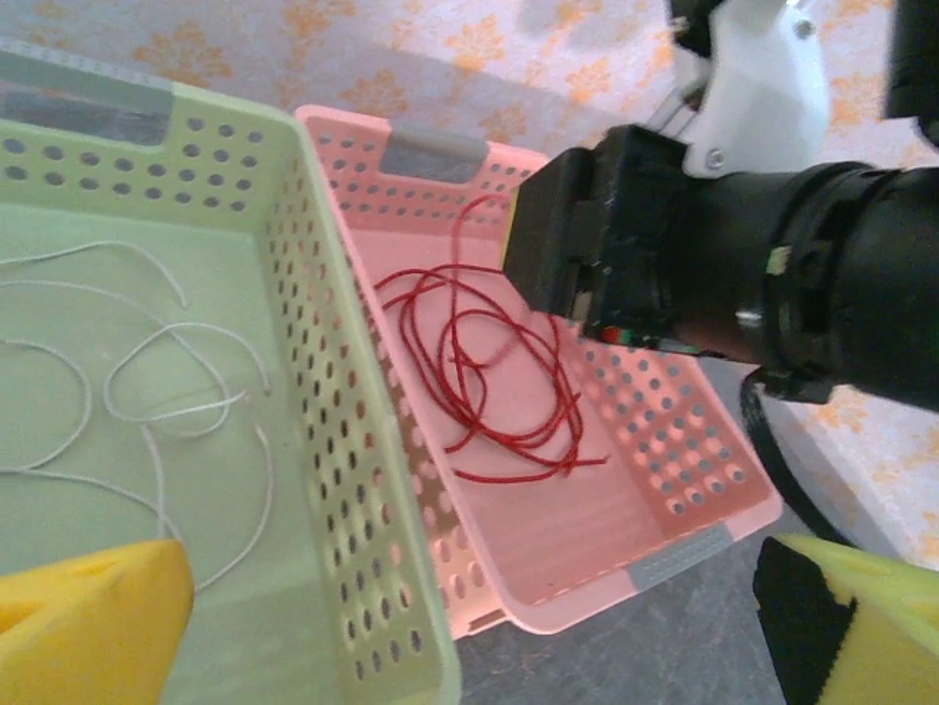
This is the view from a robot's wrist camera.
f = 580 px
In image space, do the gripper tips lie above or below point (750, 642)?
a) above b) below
a

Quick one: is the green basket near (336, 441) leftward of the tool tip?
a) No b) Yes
b

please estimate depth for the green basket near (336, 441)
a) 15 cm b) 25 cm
b

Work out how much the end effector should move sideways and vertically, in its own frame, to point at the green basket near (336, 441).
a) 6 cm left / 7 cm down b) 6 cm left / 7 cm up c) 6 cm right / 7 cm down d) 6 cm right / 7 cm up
a

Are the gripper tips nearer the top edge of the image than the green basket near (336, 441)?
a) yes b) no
b

